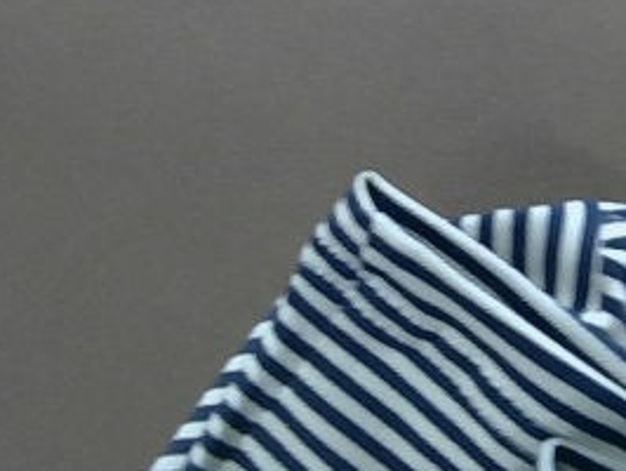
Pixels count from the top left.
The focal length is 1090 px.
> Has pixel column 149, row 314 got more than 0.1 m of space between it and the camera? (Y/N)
Y.
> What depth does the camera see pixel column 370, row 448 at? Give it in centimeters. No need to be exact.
20 cm.
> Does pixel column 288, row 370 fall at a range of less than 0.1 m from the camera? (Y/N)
N.
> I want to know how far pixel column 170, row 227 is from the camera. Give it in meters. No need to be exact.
0.23 m.
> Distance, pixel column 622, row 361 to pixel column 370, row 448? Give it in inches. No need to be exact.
2 in.
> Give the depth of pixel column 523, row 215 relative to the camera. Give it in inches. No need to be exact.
8 in.
